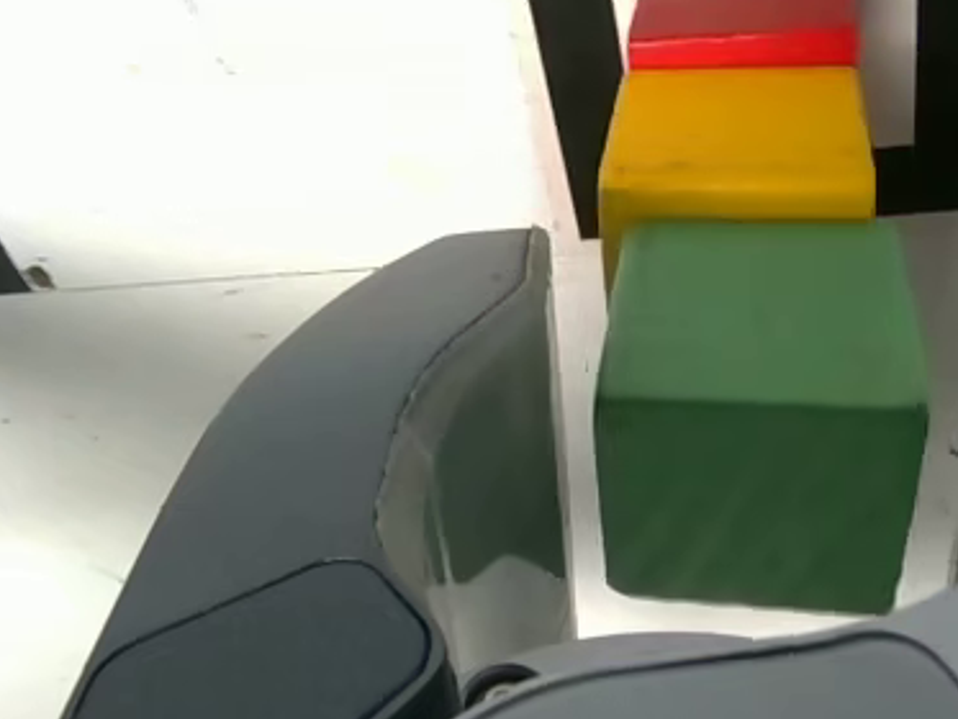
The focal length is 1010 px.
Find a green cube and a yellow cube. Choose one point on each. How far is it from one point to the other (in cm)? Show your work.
Green cube: pixel (761, 419), depth ≈ 11.8 cm
Yellow cube: pixel (710, 145), depth ≈ 15.6 cm
Difference across the image ≈ 3.9 cm
Depth difference = 15.6 - 11.8 = 3.8 cm
Distance = sqrt(difference across the image^2 + depth difference^2) = sqrt(3.9^2 + 3.8^2) = 5.4 cm
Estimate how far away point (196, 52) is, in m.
0.239
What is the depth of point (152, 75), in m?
0.245
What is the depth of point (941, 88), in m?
0.213
